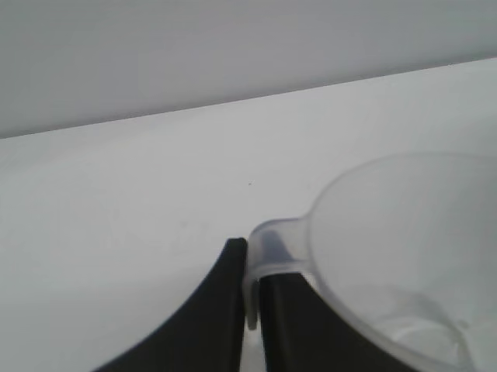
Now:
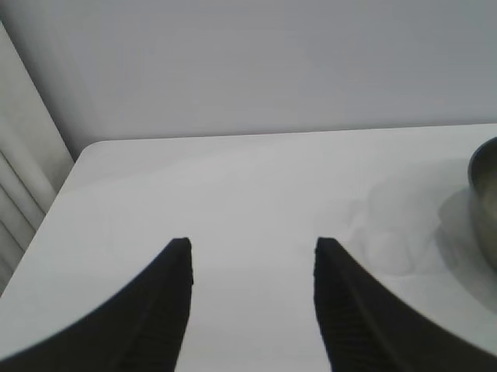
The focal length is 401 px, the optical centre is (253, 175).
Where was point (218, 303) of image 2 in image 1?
out of view
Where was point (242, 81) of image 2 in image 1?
[83, 17]
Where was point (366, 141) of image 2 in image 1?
[344, 109]
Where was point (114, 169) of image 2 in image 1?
out of view
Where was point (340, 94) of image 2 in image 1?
[282, 24]
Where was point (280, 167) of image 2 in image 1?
[173, 177]
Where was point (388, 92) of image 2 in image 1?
[373, 10]
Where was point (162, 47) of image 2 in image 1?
out of view
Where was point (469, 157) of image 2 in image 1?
out of view
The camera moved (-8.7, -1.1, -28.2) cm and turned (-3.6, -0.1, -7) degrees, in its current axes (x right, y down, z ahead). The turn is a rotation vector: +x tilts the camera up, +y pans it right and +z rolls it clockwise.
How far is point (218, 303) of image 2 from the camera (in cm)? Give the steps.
Match in image 1: out of view, so can't triangulate
Depth ≈ 38.8 cm
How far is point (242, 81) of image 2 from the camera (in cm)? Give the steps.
Match in image 1: (83, 17)
Lens distortion: small
With the camera's turn undone = (83, 17) rotated by (3.6, 0.1, 7) degrees = (102, -33)
Parallax in x = 102 − 242 = -140 px
Pixels from centre = 102 − 253 = -151 px
Depth = (focal length × move right − pixels from centre × move ahead) ÷ parallax = (401 × (-8.7) − (-151) × (-28.2)) ÷ (-140) = (-3488.7 − 4258.2) ÷ (-140) = -7746.9 ÷ (-140) = 55.3 cm
